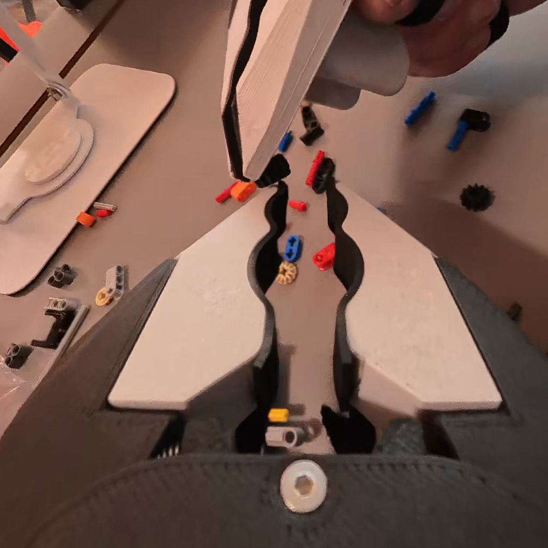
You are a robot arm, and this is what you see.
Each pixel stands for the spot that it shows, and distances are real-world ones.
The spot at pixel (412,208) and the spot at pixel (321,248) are 5.2 cm apart.
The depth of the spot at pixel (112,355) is 7.6 cm.
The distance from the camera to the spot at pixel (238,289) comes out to 8.8 cm.
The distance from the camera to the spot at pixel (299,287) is 20.4 cm.
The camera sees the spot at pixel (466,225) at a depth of 17.3 cm.
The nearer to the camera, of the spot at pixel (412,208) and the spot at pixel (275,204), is the spot at pixel (275,204).
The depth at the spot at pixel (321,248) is 20.5 cm.
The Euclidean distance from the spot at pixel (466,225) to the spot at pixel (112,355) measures 16.1 cm.
